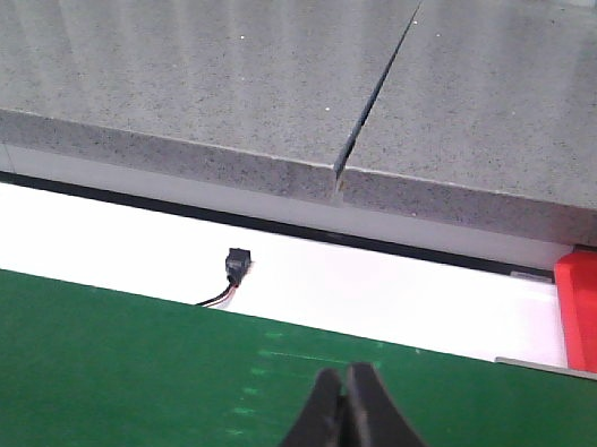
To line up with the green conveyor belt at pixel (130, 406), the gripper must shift left.
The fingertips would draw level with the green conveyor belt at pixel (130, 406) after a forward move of 178mm.
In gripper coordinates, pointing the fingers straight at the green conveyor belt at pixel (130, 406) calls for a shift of 126mm to the left and 125mm down.
